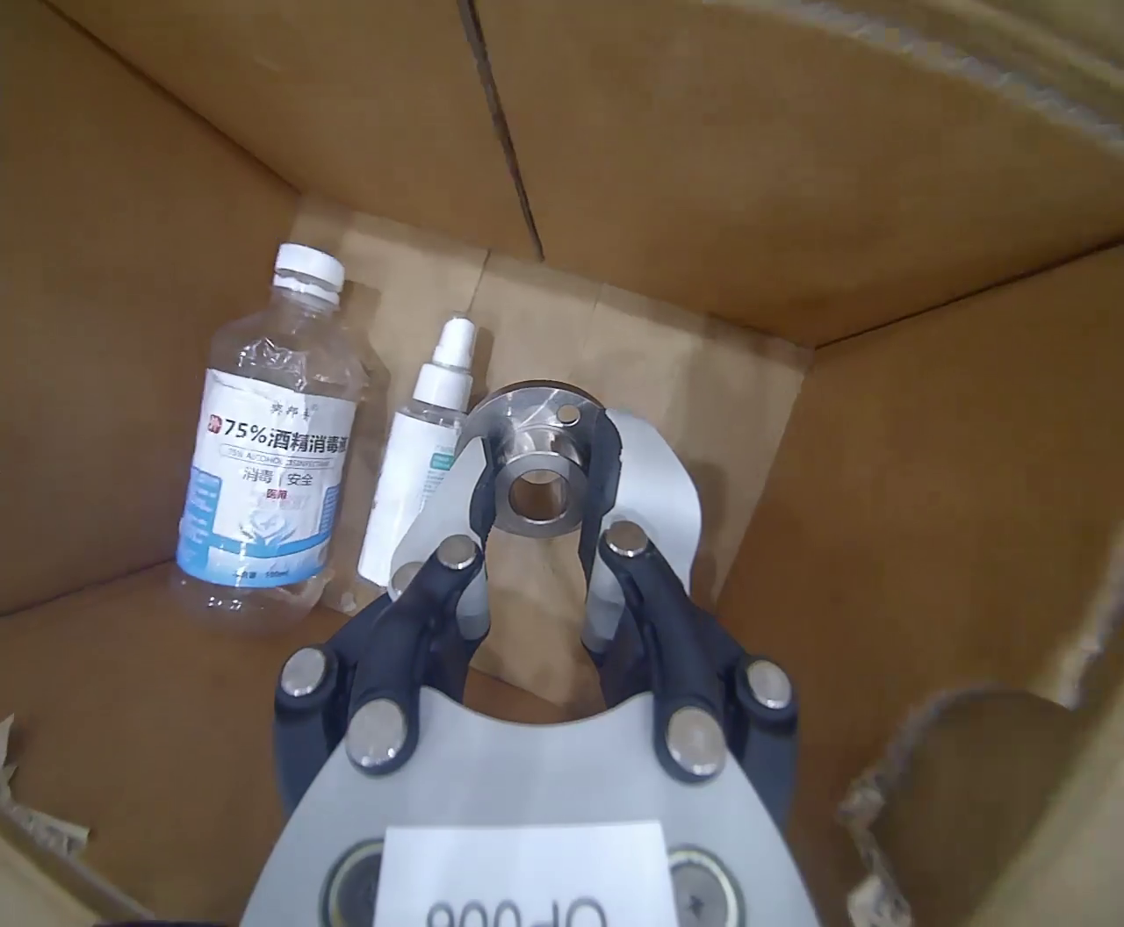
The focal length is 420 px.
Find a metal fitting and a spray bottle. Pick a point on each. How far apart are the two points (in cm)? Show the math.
Metal fitting: at (536, 440), depth ≈ 12.4 cm
Spray bottle: at (421, 465), depth ≈ 19.3 cm
Offset in the image plane ≈ 5.5 cm
Depth offset = 19.3 − 12.4 = 6.9 cm
Total distance = √(offset in the image plane² + depth offset²) = √(5.5² + 6.9²) = 8.8 cm
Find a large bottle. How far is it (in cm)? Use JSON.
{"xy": [264, 458], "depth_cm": 17.7}
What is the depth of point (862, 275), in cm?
12.1
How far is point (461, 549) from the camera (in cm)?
8.5
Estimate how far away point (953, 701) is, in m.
0.081
